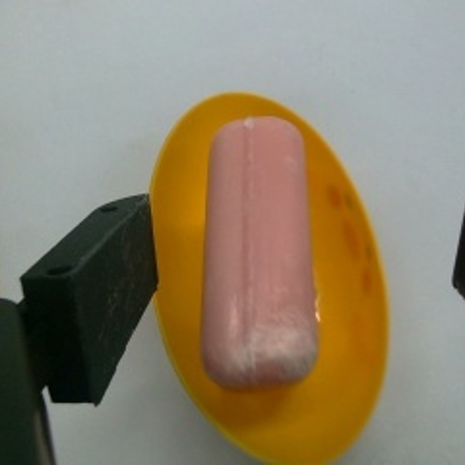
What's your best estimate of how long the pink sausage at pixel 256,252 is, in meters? 0.079
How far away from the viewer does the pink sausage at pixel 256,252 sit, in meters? 0.115
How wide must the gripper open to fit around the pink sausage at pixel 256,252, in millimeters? 29
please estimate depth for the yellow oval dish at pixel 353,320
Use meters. 0.139
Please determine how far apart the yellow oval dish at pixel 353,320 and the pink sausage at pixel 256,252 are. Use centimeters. 4.5
